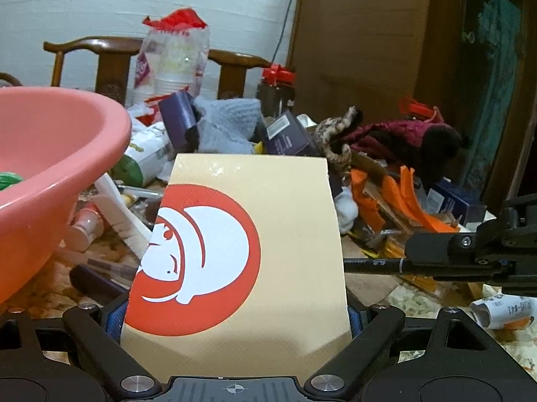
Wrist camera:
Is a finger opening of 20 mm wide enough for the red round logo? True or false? false
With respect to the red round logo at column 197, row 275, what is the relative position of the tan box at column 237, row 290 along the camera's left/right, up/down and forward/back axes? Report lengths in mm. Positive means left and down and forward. [-15, 5, -4]
